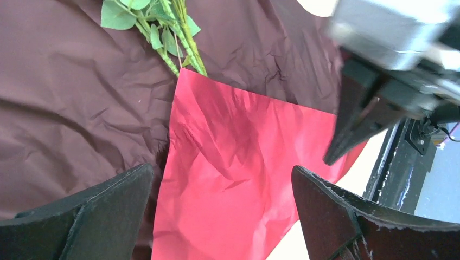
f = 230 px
Sideways move to line up with the red sheet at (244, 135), please.
=> The sideways correction needed to align the end effector with the red sheet is 2.3 cm to the right.
In the direction the gripper is pointing, how far off is the red sheet?
=> Projected onto the approach axis, the distance from the fingertips to the red sheet comes to 11.6 cm.
